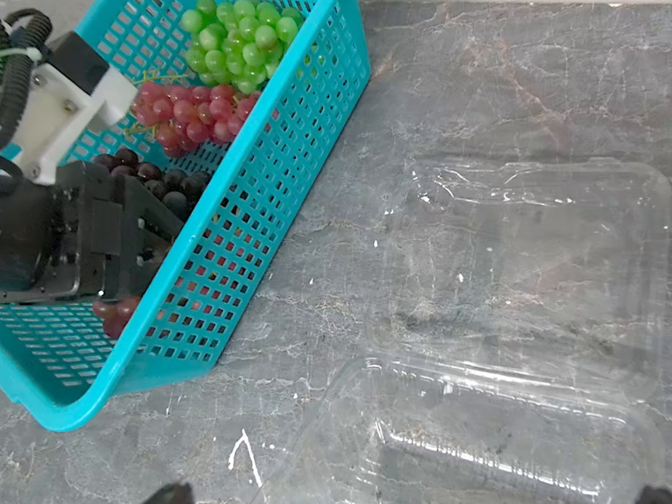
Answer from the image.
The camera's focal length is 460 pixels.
The real-world distance between the spot at (310, 51) and the spot at (622, 294) is approximately twenty-five centimetres.
Comparing how far the spot at (454, 270) and the spot at (622, 294) are from the camera, the nearer is the spot at (622, 294).
Going straight from the spot at (454, 270) to the spot at (605, 353) covers eleven centimetres.
The camera sees the spot at (605, 353) at a depth of twenty-four centimetres.
The estimated depth of the spot at (310, 51) from the camera is thirty-one centimetres.
In camera coordinates, the spot at (666, 96) has a depth of twenty-seven centimetres.
By my estimate, the spot at (78, 416) is twenty-seven centimetres from the camera.
